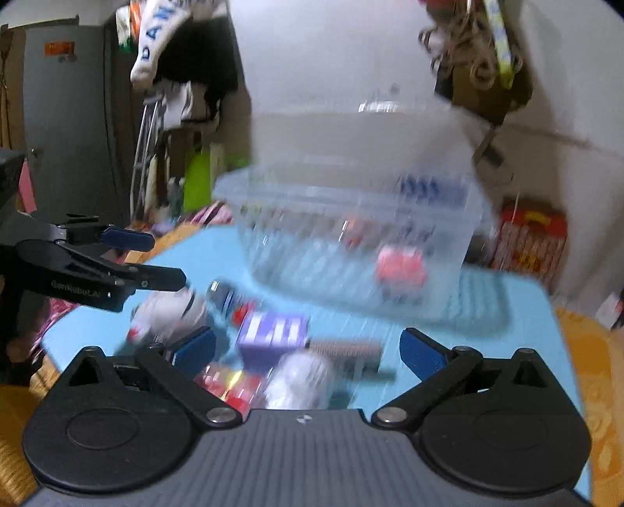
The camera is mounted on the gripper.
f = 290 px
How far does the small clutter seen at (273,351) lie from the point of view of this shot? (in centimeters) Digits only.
20.8
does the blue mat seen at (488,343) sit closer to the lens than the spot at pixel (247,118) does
yes
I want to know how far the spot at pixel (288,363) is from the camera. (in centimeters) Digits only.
19.0
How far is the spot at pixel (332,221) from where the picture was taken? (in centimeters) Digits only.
25.0
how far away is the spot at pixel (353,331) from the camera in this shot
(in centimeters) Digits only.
27.7
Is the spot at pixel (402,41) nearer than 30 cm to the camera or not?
no
